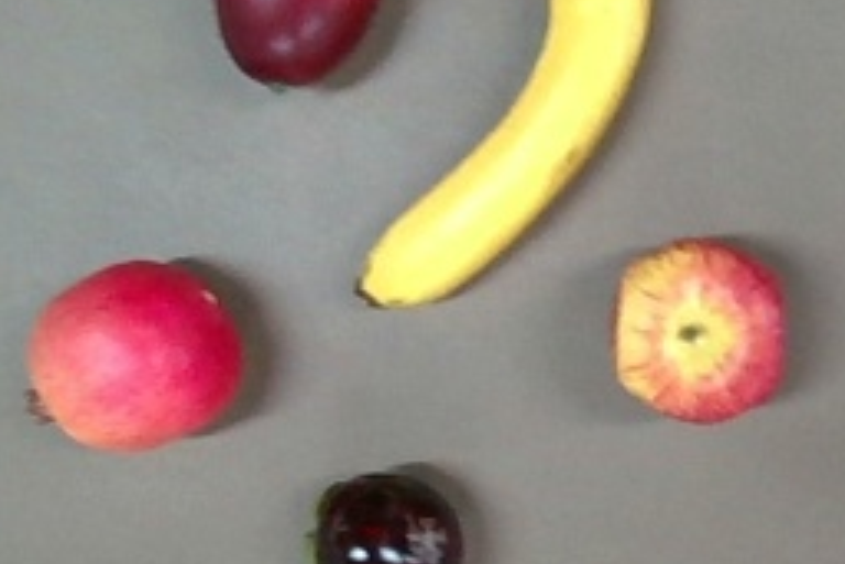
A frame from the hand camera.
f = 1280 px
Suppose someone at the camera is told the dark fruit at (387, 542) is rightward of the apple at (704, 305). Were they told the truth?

no

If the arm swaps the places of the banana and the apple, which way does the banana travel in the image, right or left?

right

